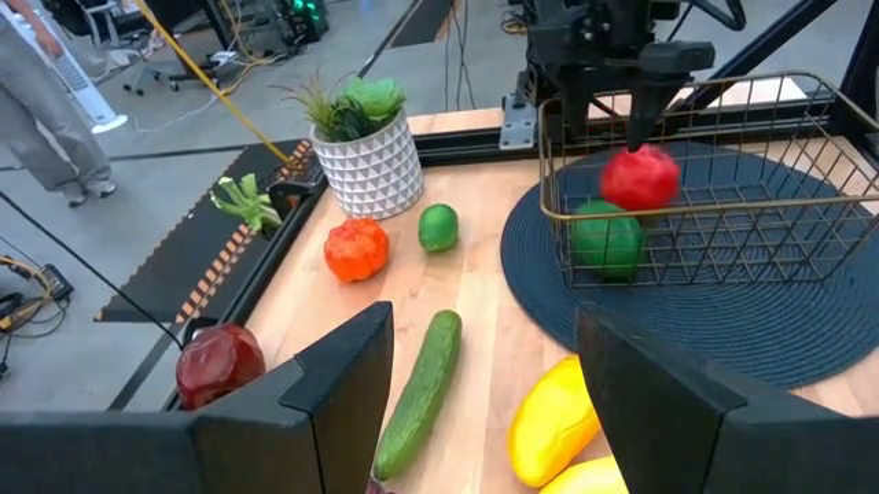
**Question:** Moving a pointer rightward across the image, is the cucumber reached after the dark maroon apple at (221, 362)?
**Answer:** yes

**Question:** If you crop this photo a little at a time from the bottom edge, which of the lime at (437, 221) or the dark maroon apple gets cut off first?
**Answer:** the dark maroon apple

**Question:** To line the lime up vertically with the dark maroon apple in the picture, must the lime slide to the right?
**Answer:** no

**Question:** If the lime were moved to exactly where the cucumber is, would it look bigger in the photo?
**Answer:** yes

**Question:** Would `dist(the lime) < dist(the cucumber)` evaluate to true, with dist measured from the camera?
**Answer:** no

